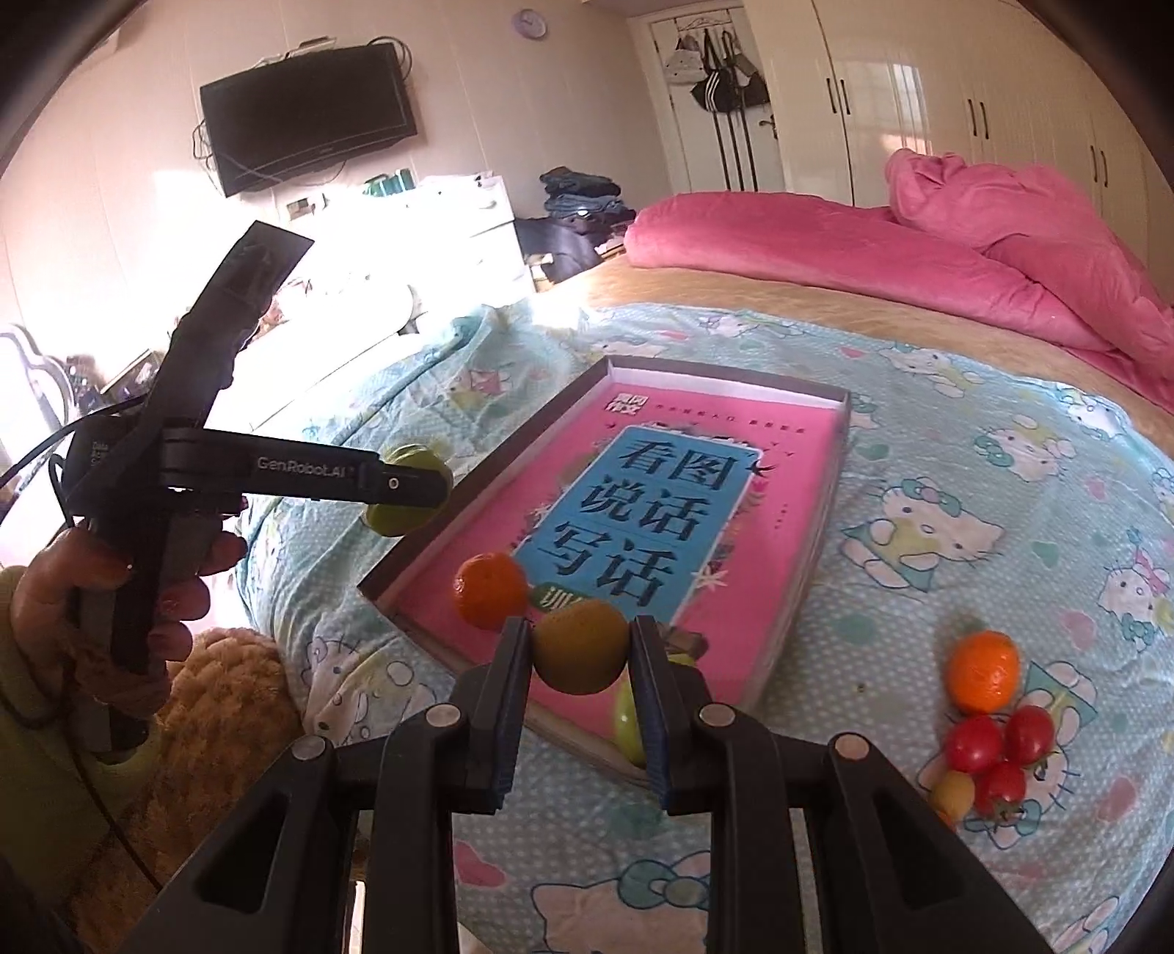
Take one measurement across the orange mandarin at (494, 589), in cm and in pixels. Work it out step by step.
Physical span ≈ 4.1 cm
Opposite edges: (455, 609), (524, 574)
Span in the image = √((524 - 455)² + (609 - 574)²) = 77 px
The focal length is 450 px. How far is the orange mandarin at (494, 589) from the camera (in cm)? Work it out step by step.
Distance = focal length × physical span / span in the image = 450 × 4.1 / 77 = 24.0 cm
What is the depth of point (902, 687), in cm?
16.7
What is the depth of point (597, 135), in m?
1.971
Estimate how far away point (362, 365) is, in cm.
110.0
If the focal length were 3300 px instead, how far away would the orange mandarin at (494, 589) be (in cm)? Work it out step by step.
Distance = focal length × physical span / span in the image = 3300 × 4.1 / 77 = 175.7 cm
